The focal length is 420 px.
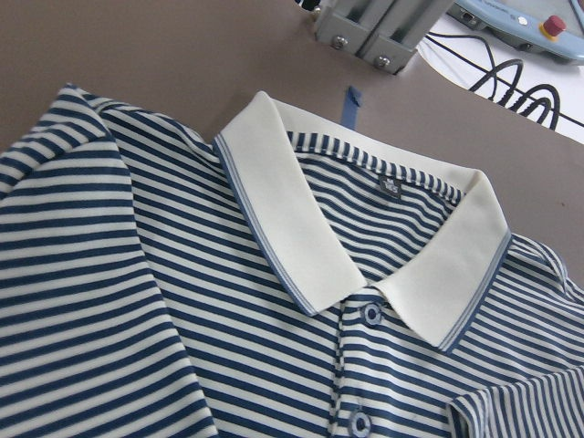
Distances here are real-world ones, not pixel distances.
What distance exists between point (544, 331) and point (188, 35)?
0.882 feet

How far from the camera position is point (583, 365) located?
0.246 m

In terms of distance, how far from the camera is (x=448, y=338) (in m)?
0.208

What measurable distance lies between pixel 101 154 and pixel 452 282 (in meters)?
0.186

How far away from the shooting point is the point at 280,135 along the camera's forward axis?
0.709 ft

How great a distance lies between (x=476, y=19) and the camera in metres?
0.577

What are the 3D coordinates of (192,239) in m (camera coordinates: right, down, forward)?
(-0.045, 0.008, 0.191)

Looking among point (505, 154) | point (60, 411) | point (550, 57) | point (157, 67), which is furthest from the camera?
point (550, 57)

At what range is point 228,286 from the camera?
0.188m

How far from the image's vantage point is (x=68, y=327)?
152 millimetres

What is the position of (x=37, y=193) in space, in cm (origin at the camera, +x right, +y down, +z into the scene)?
(-10.1, -1.1, 16.8)

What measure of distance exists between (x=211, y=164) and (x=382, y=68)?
6.20 inches

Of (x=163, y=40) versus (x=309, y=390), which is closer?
(x=309, y=390)

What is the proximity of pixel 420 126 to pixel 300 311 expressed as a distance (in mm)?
164

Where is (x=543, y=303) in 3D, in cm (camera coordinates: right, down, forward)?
(15.2, 5.0, 25.7)

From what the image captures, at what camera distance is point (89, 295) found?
0.160 meters

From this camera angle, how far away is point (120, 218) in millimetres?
177

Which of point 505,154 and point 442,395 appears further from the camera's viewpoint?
point 505,154

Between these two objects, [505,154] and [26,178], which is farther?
[505,154]

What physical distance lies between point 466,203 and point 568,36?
56.2cm

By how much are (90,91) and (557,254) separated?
0.302 meters

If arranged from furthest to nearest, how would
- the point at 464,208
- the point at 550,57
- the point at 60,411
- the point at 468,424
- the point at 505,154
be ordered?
the point at 550,57 > the point at 505,154 > the point at 464,208 > the point at 468,424 > the point at 60,411

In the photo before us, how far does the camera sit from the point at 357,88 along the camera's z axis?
279mm
